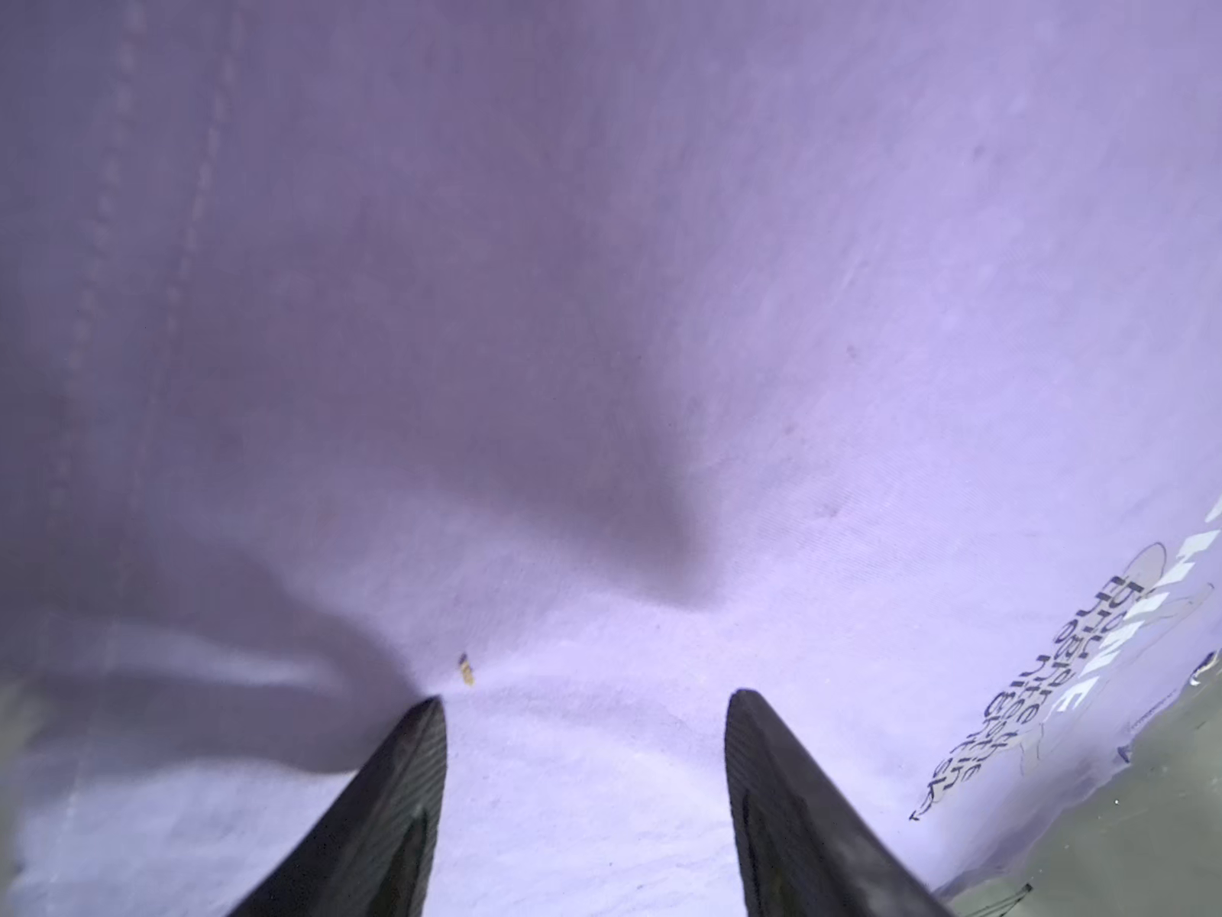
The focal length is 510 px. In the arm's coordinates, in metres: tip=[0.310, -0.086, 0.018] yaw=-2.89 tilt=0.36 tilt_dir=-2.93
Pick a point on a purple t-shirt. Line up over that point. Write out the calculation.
Purple t-shirt: pixel (650, 358)
Where the gripper would land: (564, 688)
Error right in the image ≈ 0.012 m
Error up in the image ≈ 0.064 m
Image right, in the arm's axes = (cos(yaw), sin(yaw)) = (cos(-2.89), sin(-2.89)) = (-0.969, -0.249)
Image up, in the arm's axes = (-sin(yaw), cos(yaw)) = (0.249, -0.969)
Move = error right · image right + error up · image up = 0.012 · (-0.969, -0.249) + 0.064 · (0.249, -0.969) = (0.004, -0.065) m
Goal = tip + move = (0.310, -0.086) + (0.004, -0.065) = (0.314, -0.151) m
Length of the move = √(0.004² + (-0.065)²) = 0.065 m
Lined up already (within 0.02 m)? 0.065 ≥ 0.02, so no
